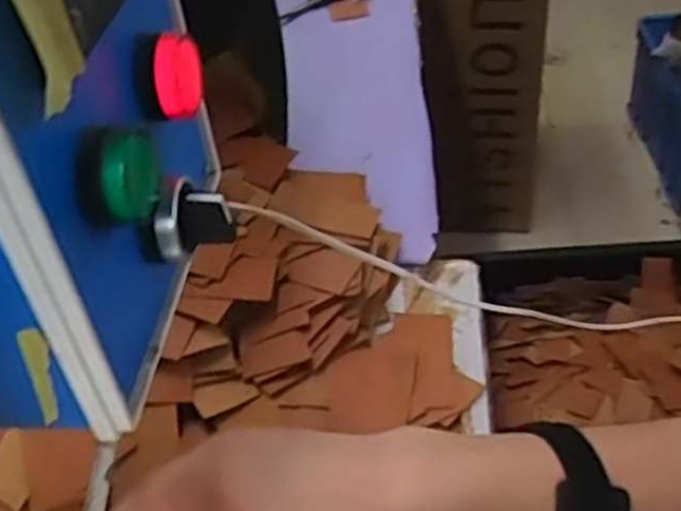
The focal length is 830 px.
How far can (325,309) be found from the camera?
55.7cm

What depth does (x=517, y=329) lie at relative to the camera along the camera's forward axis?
3.839ft

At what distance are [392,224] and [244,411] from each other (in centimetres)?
25.3

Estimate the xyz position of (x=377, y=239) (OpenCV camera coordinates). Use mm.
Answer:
(27, -12, 600)

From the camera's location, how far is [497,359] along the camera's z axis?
1.122m

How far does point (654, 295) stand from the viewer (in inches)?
45.98

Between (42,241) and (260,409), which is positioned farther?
(260,409)

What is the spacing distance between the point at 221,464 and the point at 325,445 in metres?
0.051

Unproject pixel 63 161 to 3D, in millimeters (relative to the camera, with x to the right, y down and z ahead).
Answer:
(-71, -24, 216)

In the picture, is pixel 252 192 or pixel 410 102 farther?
pixel 410 102

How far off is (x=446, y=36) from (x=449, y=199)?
0.370m

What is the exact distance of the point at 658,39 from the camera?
5.664ft

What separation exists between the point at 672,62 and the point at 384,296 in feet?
4.559

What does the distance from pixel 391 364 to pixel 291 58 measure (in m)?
0.426

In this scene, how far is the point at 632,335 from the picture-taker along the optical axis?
3.658 ft

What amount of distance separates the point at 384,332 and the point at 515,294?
2.169 feet

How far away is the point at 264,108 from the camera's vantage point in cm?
65.9

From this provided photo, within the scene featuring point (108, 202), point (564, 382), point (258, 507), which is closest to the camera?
point (108, 202)

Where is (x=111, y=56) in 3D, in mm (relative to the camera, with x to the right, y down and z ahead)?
(-72, -63, 262)

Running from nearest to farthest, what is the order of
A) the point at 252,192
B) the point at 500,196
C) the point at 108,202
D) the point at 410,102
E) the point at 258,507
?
1. the point at 108,202
2. the point at 258,507
3. the point at 252,192
4. the point at 410,102
5. the point at 500,196

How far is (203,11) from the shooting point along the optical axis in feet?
1.991

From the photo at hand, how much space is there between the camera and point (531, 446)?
1.317ft

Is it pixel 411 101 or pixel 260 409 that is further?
pixel 411 101
